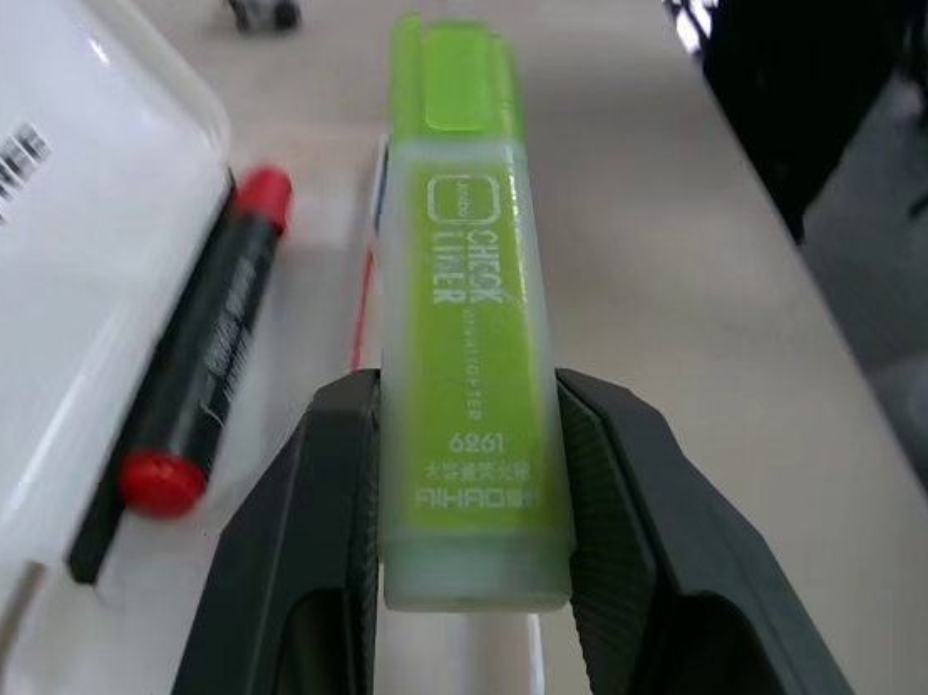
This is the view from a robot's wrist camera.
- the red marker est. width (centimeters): 2
